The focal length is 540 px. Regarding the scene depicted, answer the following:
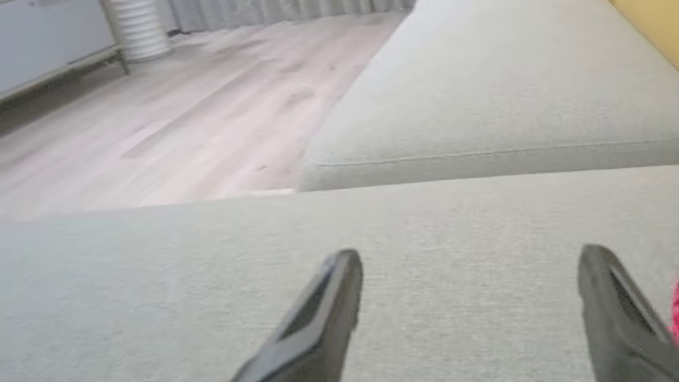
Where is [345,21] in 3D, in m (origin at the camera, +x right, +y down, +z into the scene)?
(0.051, -1.070, 3.537)

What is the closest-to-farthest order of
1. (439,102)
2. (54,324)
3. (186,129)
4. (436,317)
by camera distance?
1. (436,317)
2. (54,324)
3. (439,102)
4. (186,129)

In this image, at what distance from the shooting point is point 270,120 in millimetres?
2019

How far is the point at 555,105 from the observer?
64.6cm

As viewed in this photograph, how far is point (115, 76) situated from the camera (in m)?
3.241

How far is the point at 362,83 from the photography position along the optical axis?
90.8 centimetres

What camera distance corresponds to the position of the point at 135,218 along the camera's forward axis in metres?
0.553

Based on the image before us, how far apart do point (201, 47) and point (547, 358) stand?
11.654 feet

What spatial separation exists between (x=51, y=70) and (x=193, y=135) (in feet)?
3.557

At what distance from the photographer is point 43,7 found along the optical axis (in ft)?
8.804

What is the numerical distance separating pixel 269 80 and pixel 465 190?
218.6 cm

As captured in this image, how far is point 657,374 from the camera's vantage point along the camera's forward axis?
0.230 feet

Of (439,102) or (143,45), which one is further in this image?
(143,45)

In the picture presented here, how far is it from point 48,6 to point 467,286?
2.869m

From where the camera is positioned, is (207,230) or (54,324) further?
(207,230)

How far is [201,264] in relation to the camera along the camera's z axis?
0.431 m

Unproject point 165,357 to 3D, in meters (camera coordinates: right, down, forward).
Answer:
(-0.100, 0.099, 0.341)

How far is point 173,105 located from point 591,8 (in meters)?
1.825

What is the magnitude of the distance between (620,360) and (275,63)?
9.323ft

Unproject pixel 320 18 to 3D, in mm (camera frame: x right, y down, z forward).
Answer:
(-113, -1180, 3868)

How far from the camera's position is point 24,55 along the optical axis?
101.83 inches

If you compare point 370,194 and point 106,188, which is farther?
point 106,188

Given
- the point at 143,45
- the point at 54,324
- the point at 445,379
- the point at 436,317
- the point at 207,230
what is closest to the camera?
the point at 445,379
